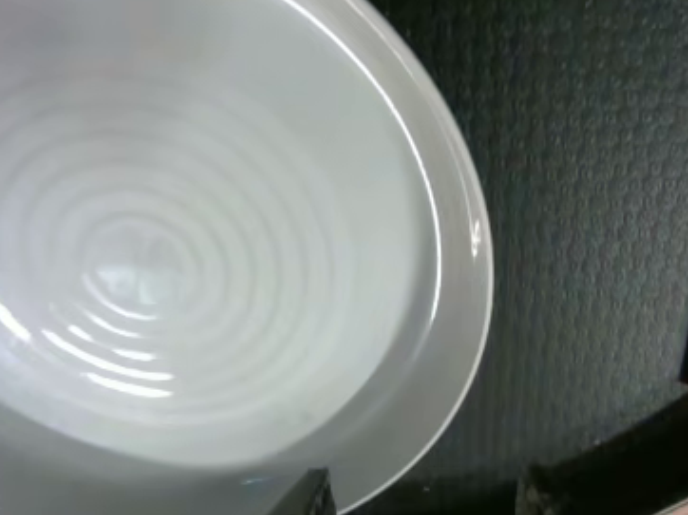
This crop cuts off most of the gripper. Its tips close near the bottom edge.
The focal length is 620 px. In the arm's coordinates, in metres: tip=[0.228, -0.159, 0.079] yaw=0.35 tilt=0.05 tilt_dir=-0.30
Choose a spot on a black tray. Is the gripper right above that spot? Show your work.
Black tray: pixel (612, 78)
Where the gripper would land: (417, 261)
Error right in the image ~ 0.049 m
Error up in the image ~ 0.048 m
Image right, in the arm's axes = (cos(yaw), sin(yaw)) = (cos(0.35), sin(0.35)) = (0.939, 0.343)
Image up, in the arm's axes = (-sin(yaw), cos(yaw)) = (-0.343, 0.939)
Move = error right * image right + error up * image up = 0.049 * (0.939, 0.343) + 0.048 * (-0.343, 0.939) = (0.030, 0.062) m
Target = tip + move = (0.228, -0.159) + (0.030, 0.062) = (0.258, -0.097) m
Length of the move = sqrt(0.030**2 + 0.062**2) = 0.069 m
Lined up (within 0.02 m)? 0.069 >= 0.02, so no
